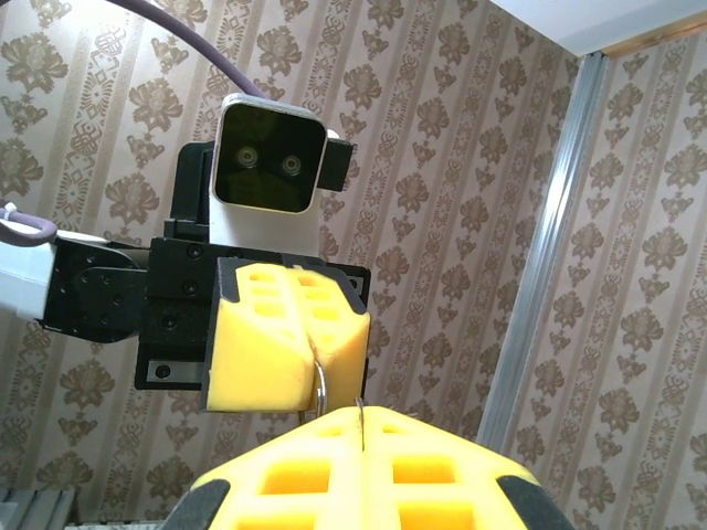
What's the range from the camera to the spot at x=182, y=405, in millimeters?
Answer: The spot at x=182, y=405 sits 655 millimeters from the camera.
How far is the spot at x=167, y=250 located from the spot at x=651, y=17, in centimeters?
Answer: The direct distance between the spot at x=167, y=250 and the spot at x=651, y=17 works out to 89.1 centimeters.
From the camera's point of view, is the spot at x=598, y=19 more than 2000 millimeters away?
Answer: No
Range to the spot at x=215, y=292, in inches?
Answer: From the viewpoint of this photo, the spot at x=215, y=292 is 5.8 inches away.
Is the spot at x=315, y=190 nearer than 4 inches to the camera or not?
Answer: No
